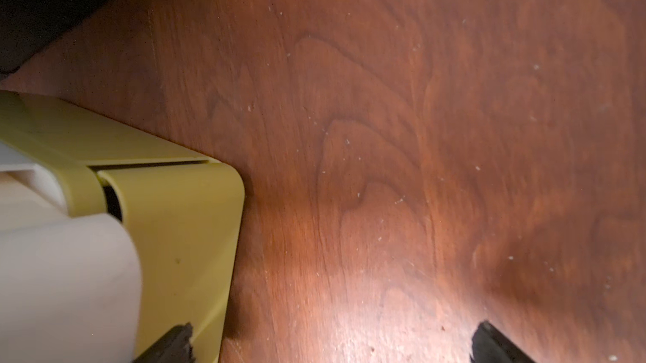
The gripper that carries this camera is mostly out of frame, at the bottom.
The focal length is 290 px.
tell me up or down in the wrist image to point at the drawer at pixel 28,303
Up
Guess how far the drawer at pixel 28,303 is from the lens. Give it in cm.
6.5cm
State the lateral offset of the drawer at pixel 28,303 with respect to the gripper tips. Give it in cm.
Left: 7.1cm
